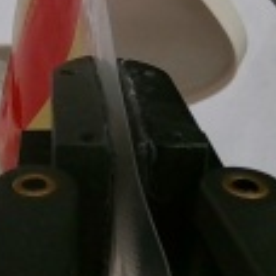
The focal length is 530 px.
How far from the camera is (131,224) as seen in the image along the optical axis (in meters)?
0.086

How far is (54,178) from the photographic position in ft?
0.251

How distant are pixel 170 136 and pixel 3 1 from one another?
273mm

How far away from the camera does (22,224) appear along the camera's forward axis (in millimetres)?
67

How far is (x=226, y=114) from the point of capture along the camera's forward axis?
0.424m

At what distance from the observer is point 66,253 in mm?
63

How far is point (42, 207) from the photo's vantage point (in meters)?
0.070

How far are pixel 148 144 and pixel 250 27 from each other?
15.53 inches

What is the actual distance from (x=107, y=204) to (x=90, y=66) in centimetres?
3.8

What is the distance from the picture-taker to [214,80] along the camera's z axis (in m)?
0.197

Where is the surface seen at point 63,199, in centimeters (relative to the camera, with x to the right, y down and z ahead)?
(-1.0, 0.8, 7.2)

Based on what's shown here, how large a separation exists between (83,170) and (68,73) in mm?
32

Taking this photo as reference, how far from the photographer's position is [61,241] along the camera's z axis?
6.5cm

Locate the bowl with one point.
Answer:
(170, 8)

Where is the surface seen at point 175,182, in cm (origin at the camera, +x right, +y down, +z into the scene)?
(0.5, 0.7, 8.5)
